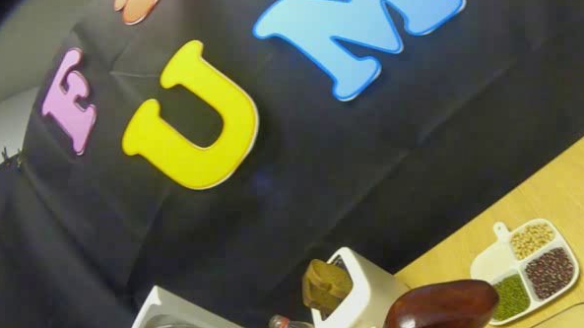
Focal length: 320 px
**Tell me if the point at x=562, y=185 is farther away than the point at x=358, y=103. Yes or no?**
no

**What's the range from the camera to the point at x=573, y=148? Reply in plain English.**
The point at x=573, y=148 sits about 41.0 cm away.

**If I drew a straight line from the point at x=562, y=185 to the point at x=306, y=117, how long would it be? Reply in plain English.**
It comes to 49.1 cm.

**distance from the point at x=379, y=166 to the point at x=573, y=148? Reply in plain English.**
Just about 38.8 cm.

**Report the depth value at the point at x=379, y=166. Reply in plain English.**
Roughly 61.3 cm.

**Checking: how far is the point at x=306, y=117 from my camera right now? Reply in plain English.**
About 62.4 cm.

